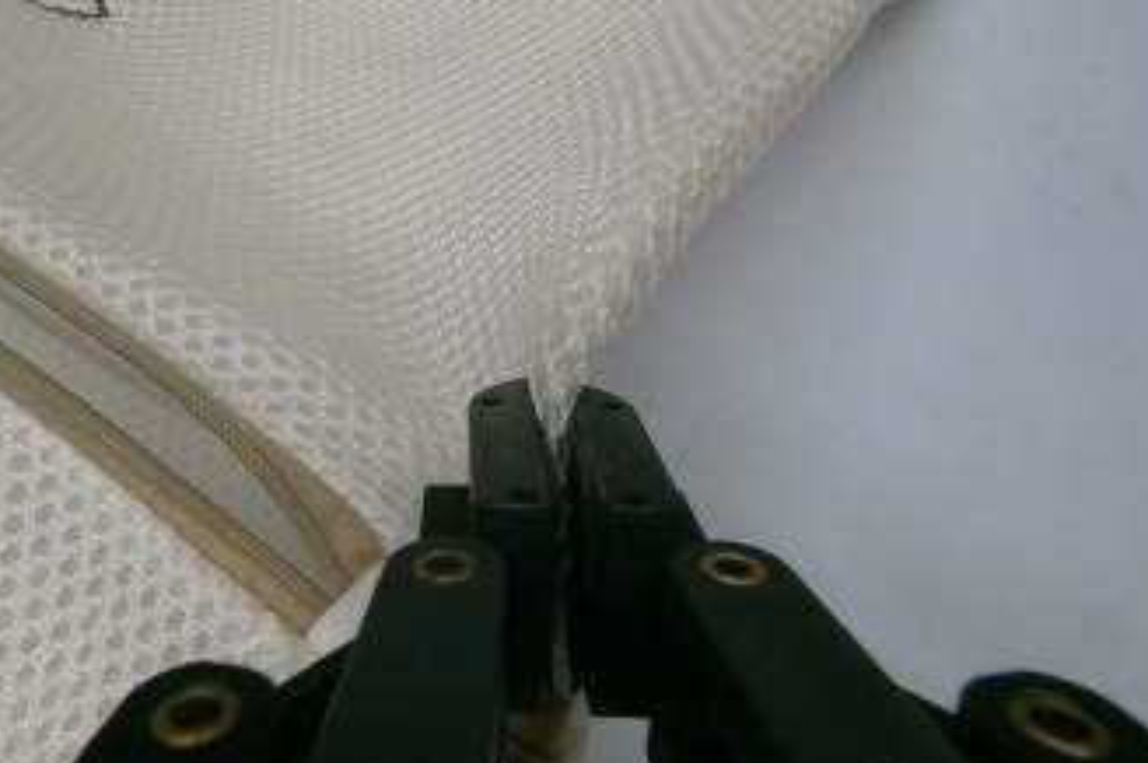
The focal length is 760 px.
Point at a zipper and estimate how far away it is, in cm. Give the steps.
Location: (36, 369)
Edges: (1, 391), (74, 297)
Apparent size = √((74 - 1)² + (391 - 297)²) = 119 px
Physical size ≈ 2.1 cm
Depth = focal length · physical size / apparent size = 760 · 2.1 / 119 = 13.4 cm
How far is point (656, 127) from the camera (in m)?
0.166
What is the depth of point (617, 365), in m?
0.165
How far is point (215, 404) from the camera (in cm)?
12.8
